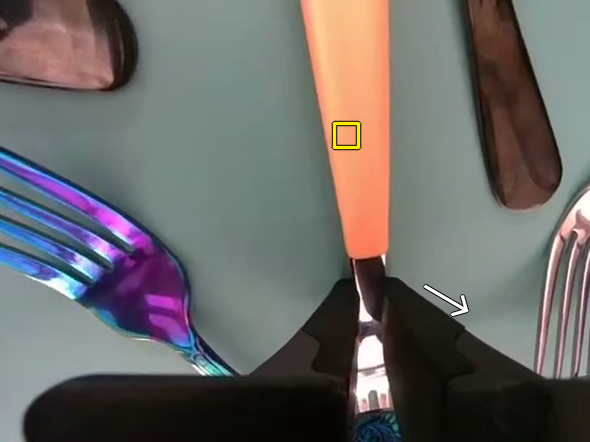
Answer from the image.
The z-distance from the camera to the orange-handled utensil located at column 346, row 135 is 74 millimeters.
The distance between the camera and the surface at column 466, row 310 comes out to 109 millimeters.
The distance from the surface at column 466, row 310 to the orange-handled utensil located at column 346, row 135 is 67 millimeters.
